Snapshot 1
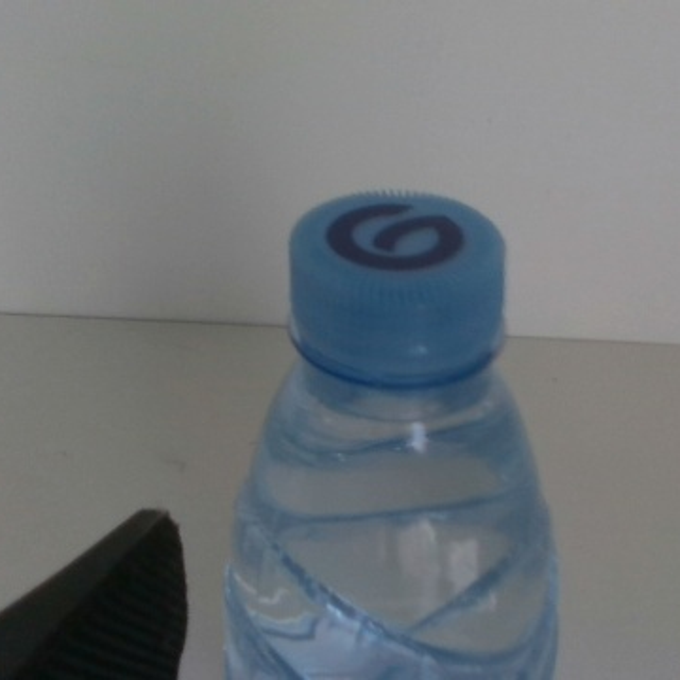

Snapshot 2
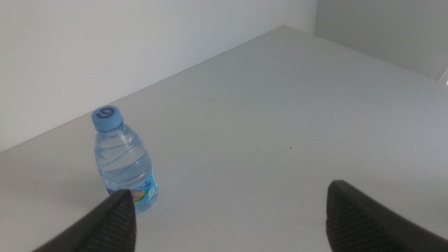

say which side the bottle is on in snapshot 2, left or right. left
